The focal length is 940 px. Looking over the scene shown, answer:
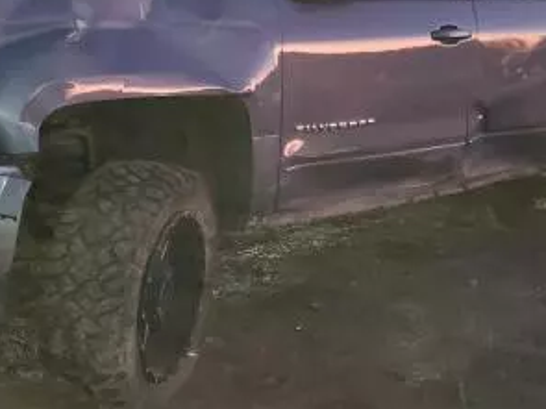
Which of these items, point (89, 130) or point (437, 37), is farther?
point (437, 37)

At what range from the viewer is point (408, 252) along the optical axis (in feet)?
16.8

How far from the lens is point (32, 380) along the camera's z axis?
3.27m

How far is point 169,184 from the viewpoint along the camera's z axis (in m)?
2.96

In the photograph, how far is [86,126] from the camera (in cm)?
298

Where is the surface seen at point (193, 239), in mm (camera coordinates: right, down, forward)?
(-271, 118, 3195)

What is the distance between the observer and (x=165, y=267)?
3138 mm

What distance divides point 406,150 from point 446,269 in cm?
121

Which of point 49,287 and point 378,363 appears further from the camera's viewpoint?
point 378,363

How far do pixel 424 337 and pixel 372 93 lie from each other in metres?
1.06

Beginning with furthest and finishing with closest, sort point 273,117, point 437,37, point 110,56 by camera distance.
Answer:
1. point 437,37
2. point 273,117
3. point 110,56

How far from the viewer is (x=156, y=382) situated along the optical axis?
3.10 metres

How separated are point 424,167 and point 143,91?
1.62 m

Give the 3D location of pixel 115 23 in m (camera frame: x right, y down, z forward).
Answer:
(-0.46, -0.53, 2.70)

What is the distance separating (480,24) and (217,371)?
73.7 inches

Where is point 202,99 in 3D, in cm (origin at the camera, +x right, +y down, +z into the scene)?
(-24, -36, 314)

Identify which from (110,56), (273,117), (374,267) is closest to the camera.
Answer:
(110,56)

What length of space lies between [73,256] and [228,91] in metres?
0.74

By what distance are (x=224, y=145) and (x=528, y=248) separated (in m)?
2.63

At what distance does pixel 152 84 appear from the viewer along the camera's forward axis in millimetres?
2807

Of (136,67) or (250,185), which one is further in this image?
(250,185)

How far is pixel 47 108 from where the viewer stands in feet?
8.35

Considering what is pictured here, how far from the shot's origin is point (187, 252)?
127 inches
